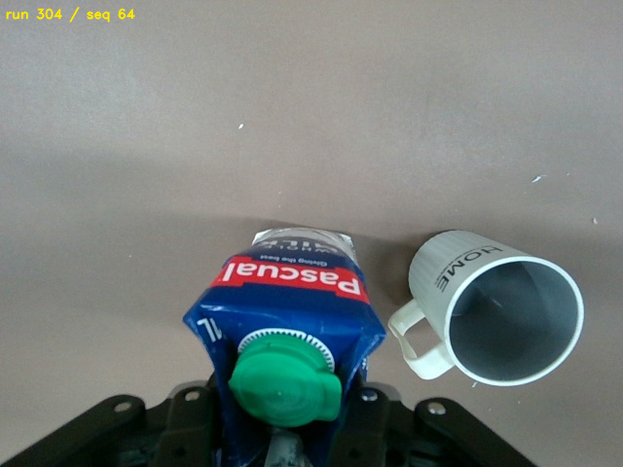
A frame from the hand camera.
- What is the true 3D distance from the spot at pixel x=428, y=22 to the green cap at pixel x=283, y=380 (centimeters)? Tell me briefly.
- Around 26.6 cm.
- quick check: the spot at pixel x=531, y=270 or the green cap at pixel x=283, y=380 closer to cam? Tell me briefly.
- The green cap at pixel x=283, y=380 sits closer.
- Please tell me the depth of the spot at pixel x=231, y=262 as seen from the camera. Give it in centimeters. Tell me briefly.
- Its depth is about 13.8 cm.
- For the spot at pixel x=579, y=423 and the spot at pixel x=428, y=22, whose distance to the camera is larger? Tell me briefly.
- The spot at pixel x=579, y=423 is deeper.
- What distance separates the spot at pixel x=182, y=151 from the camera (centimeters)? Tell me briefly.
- 28.1 cm, roughly.
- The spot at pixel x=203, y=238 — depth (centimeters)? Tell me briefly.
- Approximately 29.4 cm.
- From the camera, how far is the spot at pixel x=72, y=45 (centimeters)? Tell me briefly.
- Close to 26.6 cm.
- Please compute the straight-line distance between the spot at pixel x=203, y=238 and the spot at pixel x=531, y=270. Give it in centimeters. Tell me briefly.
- That's roughly 23.3 cm.
